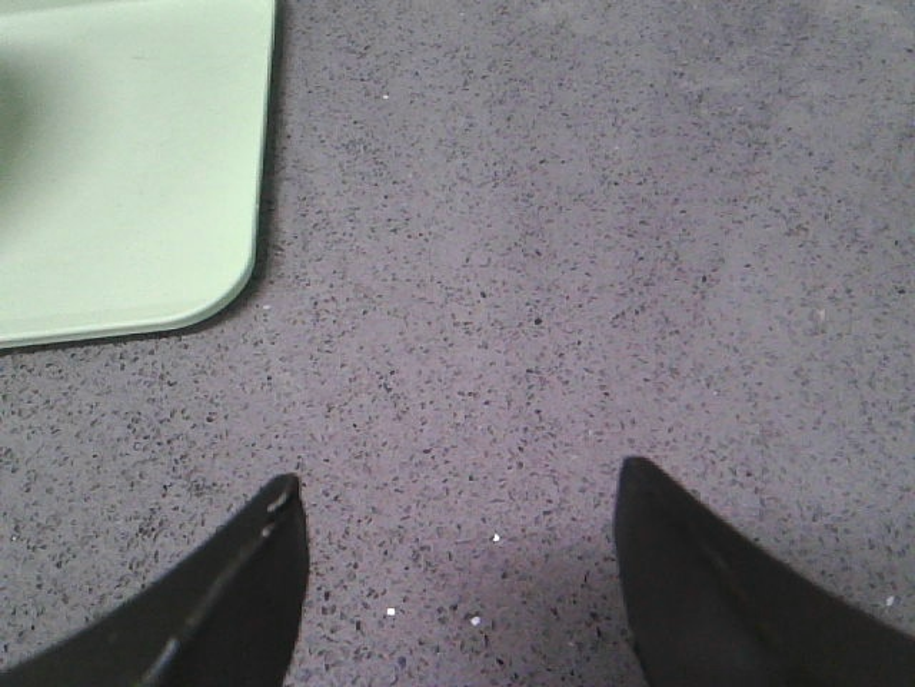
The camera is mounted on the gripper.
1. how far should the hand go to the side and up or down to be in front of the light-green tray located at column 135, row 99
left by 7.1 in, then up by 2.0 in
2. how far in front of the tool tip is the light-green tray, along the approach
about 12.2 in
